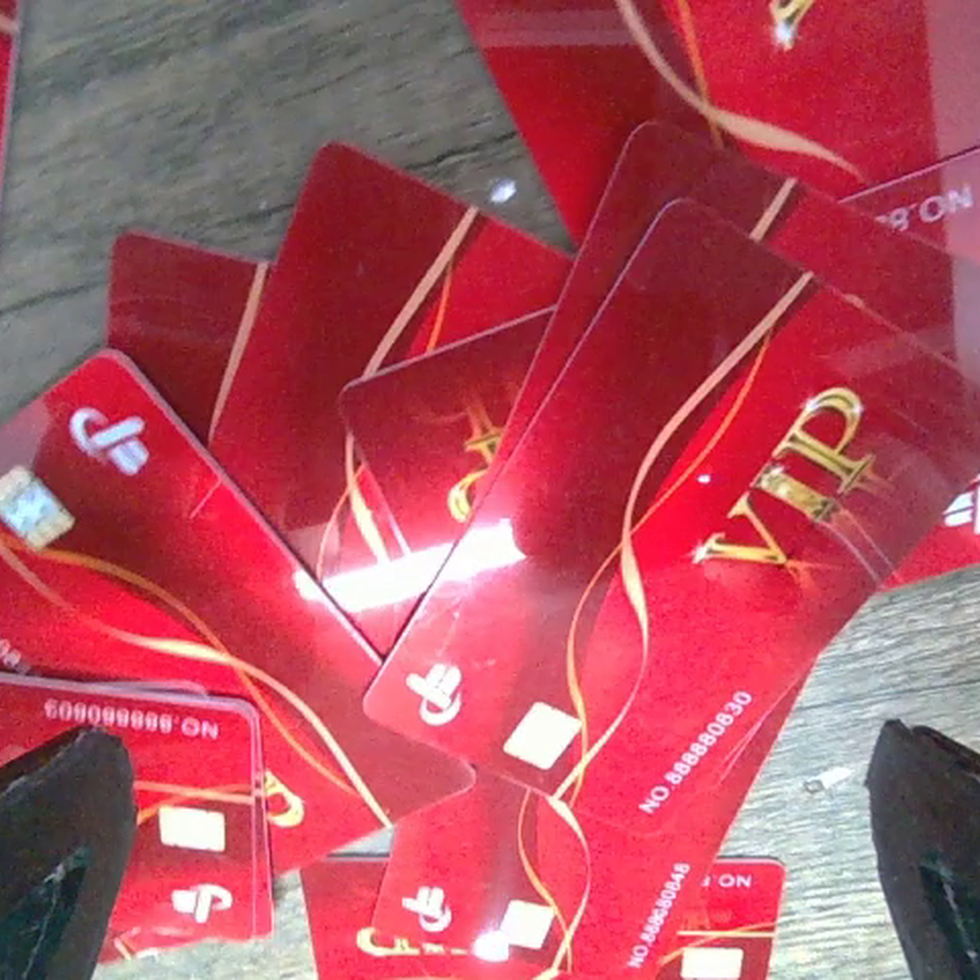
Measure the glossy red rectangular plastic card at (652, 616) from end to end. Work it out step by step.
Physical span ≈ 8.6 cm
Edges: (542, 792), (850, 303)
Span in the image = √((850 − 542)² + (792 − 303)²) = 578 px
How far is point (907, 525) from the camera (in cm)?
10.8
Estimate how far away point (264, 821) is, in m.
0.13
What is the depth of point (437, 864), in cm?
13.8
